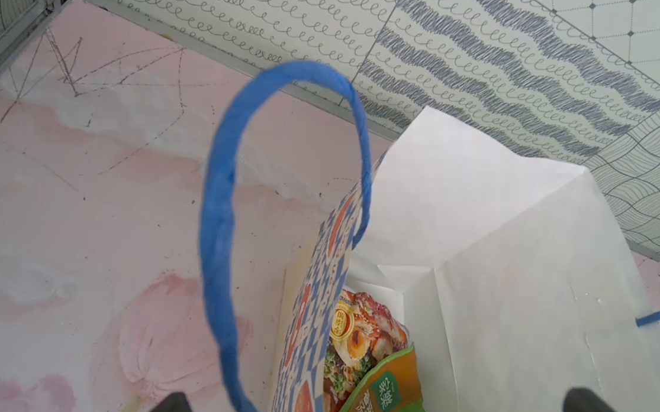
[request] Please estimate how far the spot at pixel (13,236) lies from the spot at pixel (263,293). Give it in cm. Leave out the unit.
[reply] 22.0
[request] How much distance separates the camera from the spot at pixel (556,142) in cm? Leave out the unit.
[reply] 61.0
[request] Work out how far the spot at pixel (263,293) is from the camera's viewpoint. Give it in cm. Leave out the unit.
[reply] 43.9
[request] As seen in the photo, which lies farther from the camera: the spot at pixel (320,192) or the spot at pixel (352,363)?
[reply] spot at pixel (320,192)
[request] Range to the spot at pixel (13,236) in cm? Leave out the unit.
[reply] 38.5
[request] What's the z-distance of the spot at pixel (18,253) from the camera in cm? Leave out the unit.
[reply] 38.0
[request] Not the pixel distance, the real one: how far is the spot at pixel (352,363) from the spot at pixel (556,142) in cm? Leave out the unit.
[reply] 49.6
